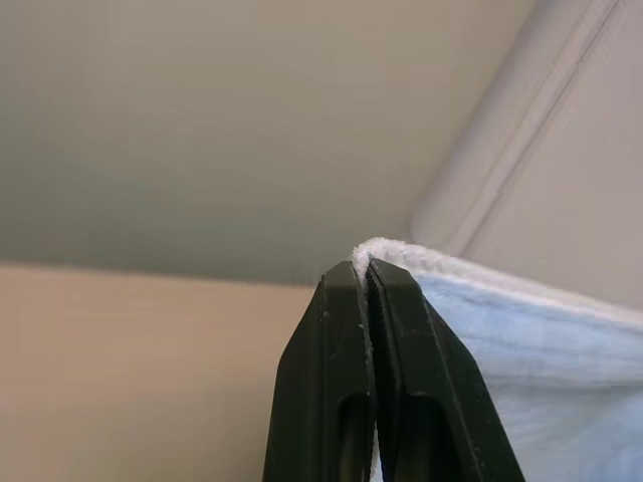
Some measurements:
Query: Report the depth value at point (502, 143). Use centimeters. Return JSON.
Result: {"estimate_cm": 87.9}
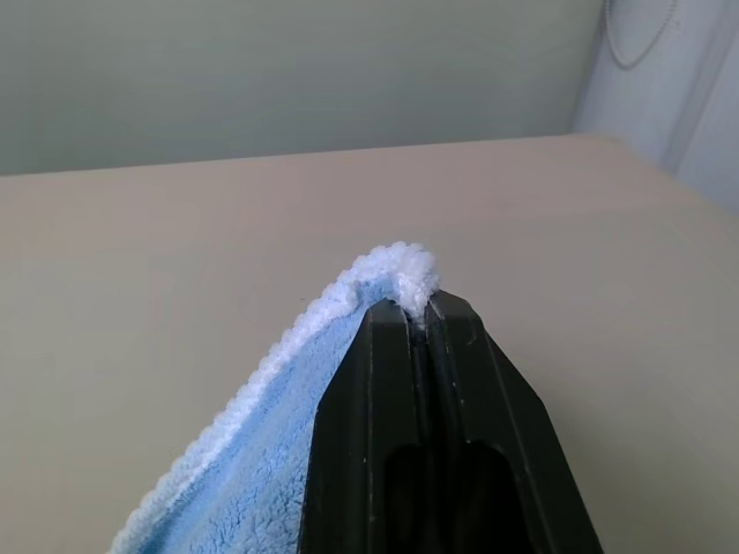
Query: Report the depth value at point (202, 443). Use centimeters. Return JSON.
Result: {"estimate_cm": 13.3}
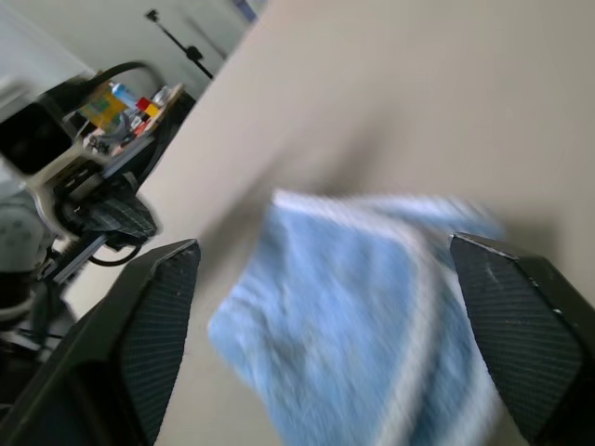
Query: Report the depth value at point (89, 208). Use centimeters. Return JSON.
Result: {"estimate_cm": 24.0}
